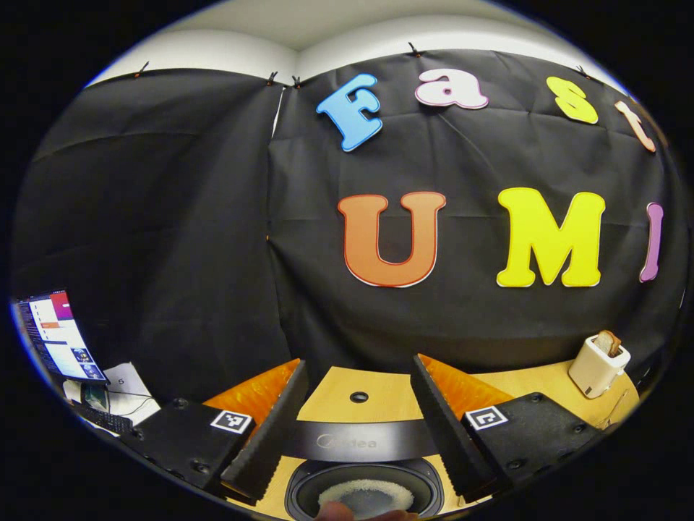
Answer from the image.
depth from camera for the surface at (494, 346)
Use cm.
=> The depth is 49.9 centimetres.
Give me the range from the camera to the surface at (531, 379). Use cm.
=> That's 42.5 centimetres.
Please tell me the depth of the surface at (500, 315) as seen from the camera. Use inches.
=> The camera is 19.1 inches from the surface at (500, 315).
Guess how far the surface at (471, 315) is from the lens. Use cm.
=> I'd say 52.3 centimetres.
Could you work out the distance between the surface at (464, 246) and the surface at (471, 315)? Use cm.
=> My estimate is 20.9 centimetres.
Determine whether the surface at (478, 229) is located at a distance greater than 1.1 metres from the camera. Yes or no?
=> No
